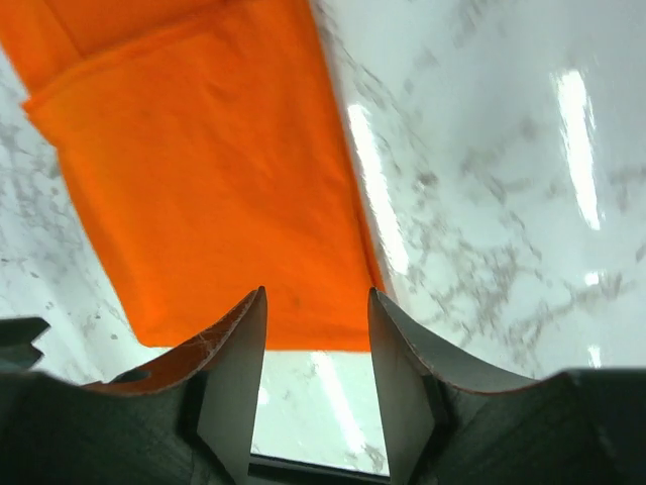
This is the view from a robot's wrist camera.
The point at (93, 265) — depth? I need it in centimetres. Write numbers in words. thirty-four centimetres
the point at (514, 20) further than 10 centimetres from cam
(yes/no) yes
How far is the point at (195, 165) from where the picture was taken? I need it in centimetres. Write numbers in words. twenty-three centimetres
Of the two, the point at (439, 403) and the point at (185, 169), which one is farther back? the point at (185, 169)
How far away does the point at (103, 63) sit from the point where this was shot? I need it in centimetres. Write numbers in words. twenty-two centimetres
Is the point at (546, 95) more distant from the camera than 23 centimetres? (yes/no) no
